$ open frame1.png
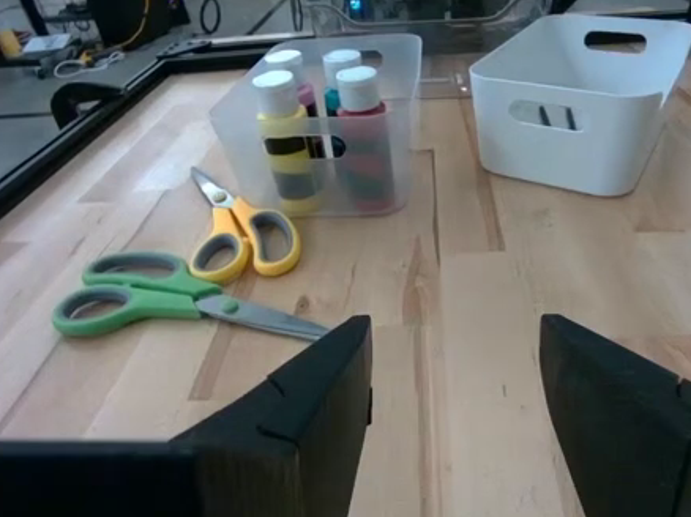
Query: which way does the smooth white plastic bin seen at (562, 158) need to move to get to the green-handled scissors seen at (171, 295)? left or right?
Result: Left
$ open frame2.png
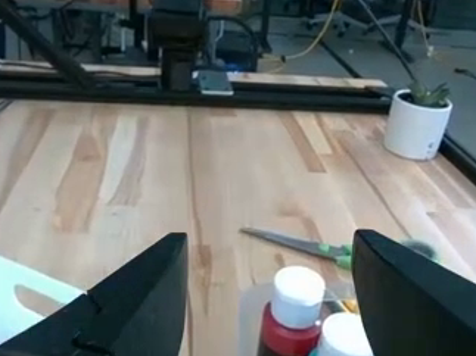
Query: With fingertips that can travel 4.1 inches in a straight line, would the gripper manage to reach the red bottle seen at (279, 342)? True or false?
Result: False
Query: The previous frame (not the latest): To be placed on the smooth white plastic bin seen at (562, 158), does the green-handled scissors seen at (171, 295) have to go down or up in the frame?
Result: Up
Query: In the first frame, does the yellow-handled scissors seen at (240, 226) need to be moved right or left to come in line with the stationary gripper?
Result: Right
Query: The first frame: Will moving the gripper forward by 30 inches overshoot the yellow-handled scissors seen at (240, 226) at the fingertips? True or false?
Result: True
